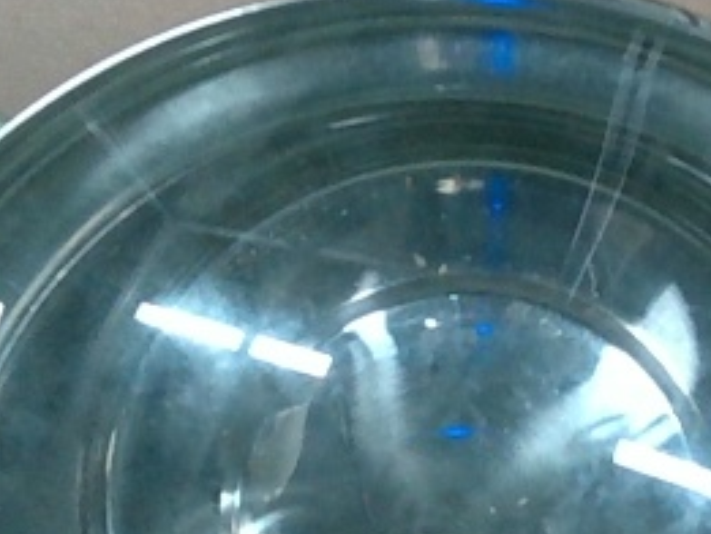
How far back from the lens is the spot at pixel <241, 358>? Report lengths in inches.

About 8.3 inches.

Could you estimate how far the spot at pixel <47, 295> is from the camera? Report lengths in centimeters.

That's 20.1 centimeters.

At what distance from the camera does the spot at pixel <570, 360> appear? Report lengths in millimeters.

201 millimeters from the camera.

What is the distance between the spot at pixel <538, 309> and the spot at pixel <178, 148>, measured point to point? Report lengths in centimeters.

Around 7.1 centimeters.

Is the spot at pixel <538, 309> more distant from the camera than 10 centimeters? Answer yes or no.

Yes

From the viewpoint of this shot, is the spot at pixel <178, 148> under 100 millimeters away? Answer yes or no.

No

